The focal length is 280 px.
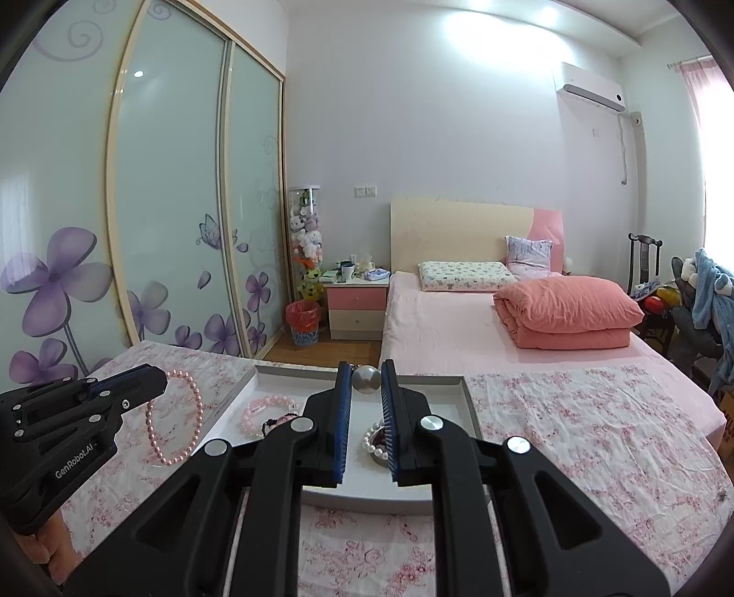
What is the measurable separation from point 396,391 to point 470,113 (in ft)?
8.06

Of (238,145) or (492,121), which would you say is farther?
(492,121)

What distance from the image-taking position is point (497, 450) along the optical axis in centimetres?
6.7

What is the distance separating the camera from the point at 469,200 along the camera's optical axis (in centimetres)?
206.0

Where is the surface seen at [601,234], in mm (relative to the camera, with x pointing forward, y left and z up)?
(1937, -2213, 596)

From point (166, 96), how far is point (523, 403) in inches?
65.17

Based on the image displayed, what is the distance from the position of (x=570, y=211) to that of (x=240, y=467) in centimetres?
274.2

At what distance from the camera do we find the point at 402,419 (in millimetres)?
82

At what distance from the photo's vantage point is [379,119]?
194.7 centimetres

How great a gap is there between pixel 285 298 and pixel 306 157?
120.2 cm

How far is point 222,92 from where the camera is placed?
118.2cm

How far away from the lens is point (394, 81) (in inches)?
71.59

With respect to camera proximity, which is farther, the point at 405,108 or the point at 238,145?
the point at 405,108

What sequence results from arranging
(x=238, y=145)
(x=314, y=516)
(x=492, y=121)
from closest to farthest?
(x=314, y=516), (x=238, y=145), (x=492, y=121)

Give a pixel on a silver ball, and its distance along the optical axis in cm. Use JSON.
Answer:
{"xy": [366, 379], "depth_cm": 12.0}

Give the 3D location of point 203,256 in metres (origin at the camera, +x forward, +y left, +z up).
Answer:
(1.313, 0.862, 0.220)

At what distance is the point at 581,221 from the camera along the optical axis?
1941mm

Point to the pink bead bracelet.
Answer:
(177,420)

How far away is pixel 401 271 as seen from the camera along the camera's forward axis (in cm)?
221.6
